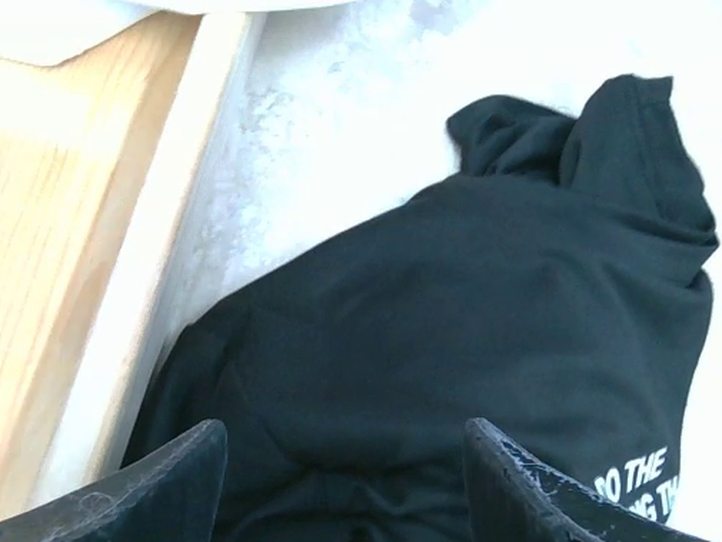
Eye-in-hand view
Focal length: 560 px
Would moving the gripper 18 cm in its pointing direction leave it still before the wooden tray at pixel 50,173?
no
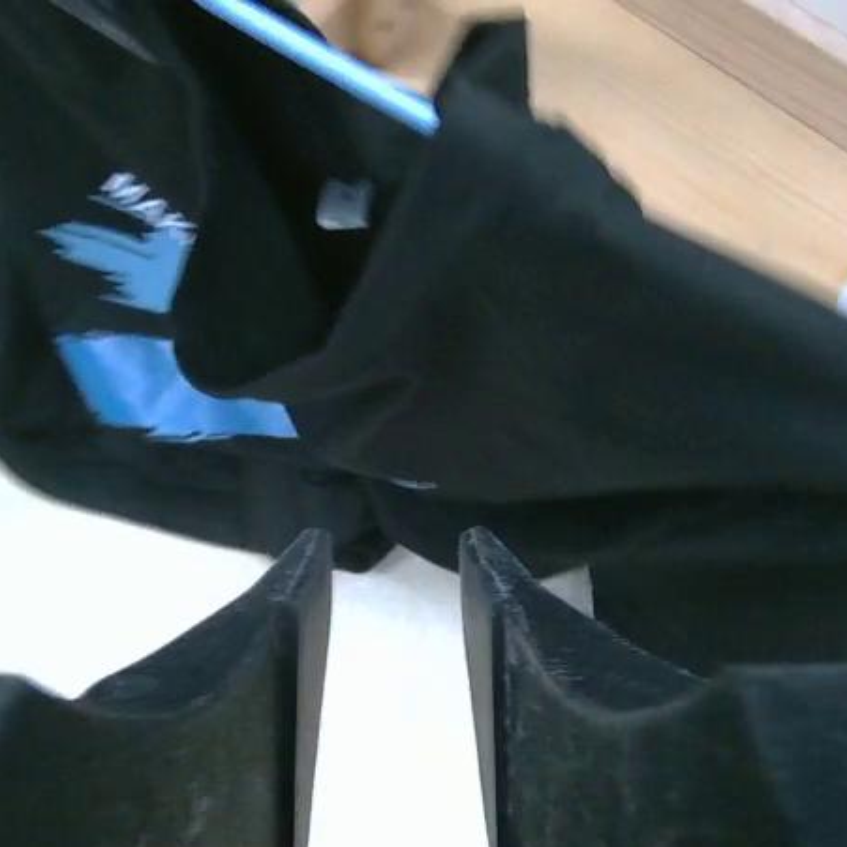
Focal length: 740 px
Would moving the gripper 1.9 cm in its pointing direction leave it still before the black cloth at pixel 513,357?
yes
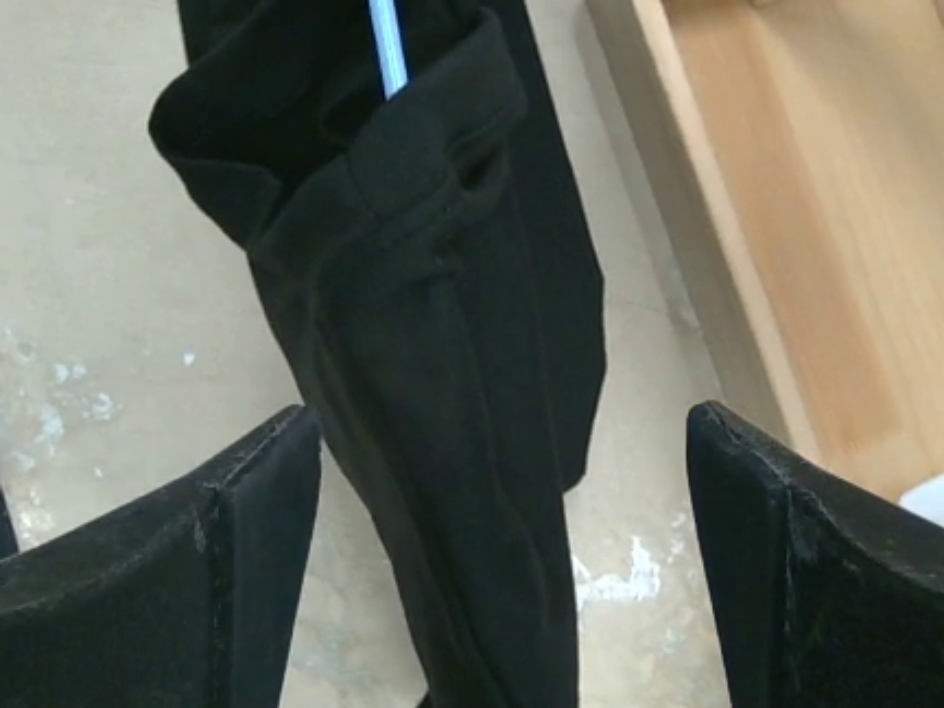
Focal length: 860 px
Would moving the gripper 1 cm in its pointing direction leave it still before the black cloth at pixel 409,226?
yes
